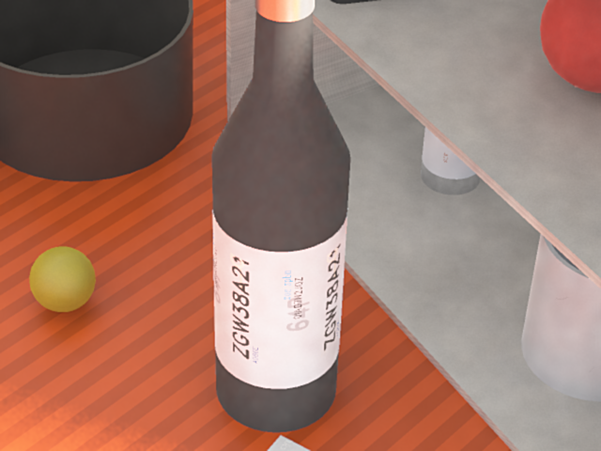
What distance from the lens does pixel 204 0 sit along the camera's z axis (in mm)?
1255

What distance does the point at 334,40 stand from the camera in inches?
35.97

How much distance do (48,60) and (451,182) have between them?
1.141 ft

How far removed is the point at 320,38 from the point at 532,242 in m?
0.221

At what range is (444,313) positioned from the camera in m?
0.972

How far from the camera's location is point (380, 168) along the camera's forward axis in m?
1.083

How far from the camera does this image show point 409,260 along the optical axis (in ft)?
3.312

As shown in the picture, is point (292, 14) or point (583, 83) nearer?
point (292, 14)

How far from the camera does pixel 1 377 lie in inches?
36.55

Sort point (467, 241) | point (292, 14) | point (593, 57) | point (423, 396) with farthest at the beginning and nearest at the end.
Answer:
point (467, 241)
point (423, 396)
point (593, 57)
point (292, 14)

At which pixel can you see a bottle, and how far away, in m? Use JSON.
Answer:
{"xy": [279, 234], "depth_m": 0.792}

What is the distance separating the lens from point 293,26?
2.403 ft

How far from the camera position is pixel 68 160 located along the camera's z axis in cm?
105.8

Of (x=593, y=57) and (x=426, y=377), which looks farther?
(x=426, y=377)

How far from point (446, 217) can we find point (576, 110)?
0.204 m

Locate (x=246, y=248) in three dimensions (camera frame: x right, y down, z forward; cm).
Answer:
(-3.0, 1.3, 80.5)

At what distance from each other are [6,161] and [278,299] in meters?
0.341

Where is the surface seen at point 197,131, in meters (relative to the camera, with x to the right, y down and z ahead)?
(-0.078, -0.072, 1.121)
